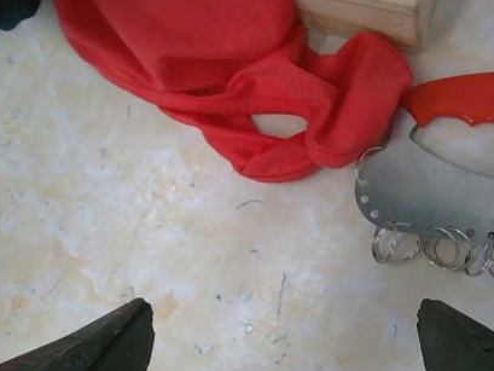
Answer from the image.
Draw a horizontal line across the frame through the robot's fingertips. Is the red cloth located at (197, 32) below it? no
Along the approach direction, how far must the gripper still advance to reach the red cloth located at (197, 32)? 5.8in
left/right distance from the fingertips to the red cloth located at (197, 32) left by 1.8in
